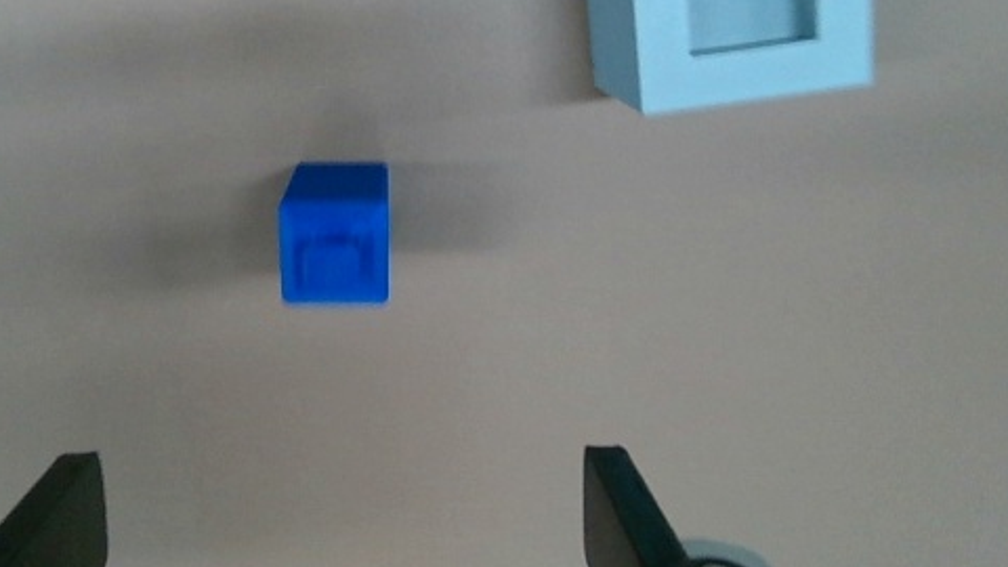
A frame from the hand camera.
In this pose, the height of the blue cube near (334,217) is 3.0 inches.
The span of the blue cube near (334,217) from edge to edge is 1.7 inches.
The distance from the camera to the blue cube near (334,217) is 12.5 inches.
